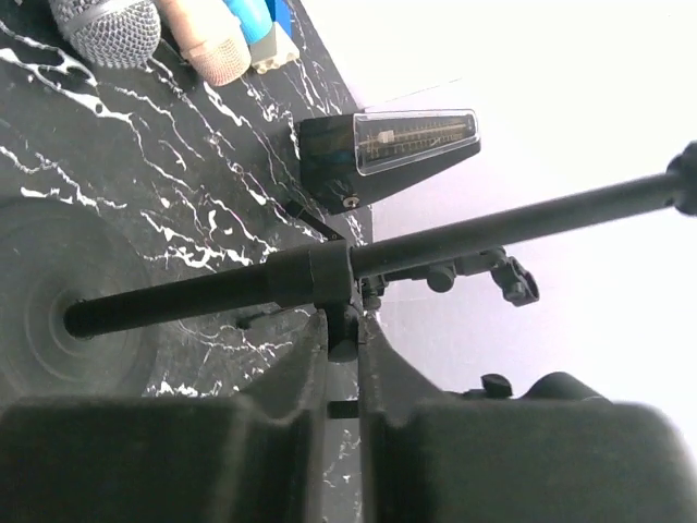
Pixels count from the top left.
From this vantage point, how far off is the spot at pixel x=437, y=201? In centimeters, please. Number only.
72.2

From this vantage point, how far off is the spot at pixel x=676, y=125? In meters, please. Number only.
0.619

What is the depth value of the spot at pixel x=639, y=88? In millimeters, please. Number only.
658

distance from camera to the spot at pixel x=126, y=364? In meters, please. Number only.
0.211

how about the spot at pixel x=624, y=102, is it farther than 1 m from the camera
no

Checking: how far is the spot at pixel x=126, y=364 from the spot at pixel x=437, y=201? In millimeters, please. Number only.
594

